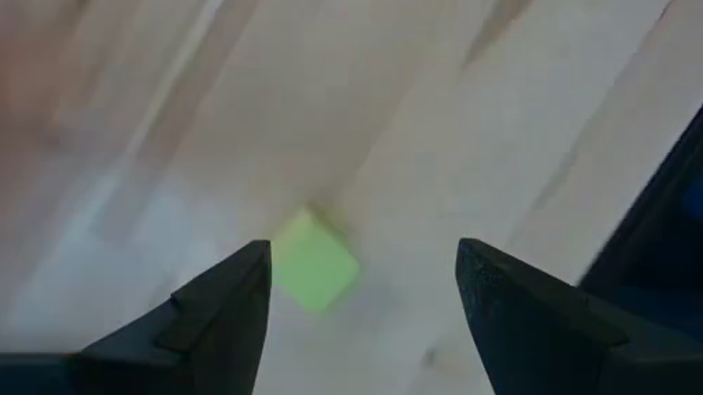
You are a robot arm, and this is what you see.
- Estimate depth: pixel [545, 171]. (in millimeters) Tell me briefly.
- 235 mm.
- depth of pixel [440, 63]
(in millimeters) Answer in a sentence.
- That's 210 mm.
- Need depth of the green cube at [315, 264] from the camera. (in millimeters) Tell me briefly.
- 218 mm or so.
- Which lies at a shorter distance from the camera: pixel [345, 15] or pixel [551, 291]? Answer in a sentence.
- Pixel [551, 291] is closer to the camera.
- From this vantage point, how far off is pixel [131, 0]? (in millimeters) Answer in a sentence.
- The camera is 177 mm from pixel [131, 0].
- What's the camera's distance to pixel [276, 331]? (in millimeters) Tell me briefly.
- Somewhere near 224 mm.
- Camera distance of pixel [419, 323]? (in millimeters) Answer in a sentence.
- I'd say 240 mm.
